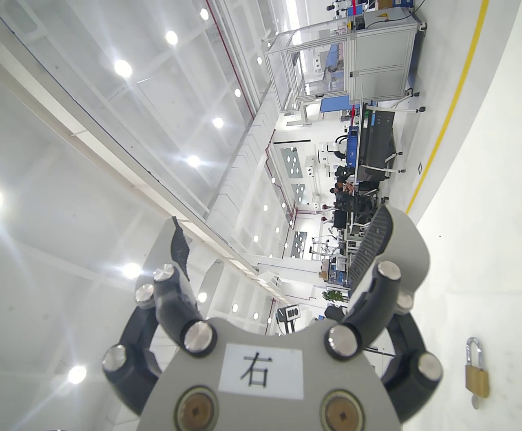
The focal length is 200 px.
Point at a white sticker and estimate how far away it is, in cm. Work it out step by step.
Location: (253, 370)
Endpoints: (222, 367), (303, 375)
Span in pixels = √((303 - 222)² + (375 - 367)²) = 81 px
Physical span ≈ 2.2 cm
Distance from the camera = focal length · physical span / span in pixels = 200 · 2.2 / 81 = 5.4 cm
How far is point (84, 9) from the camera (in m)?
2.472
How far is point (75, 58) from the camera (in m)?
2.515
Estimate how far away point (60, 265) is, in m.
2.539
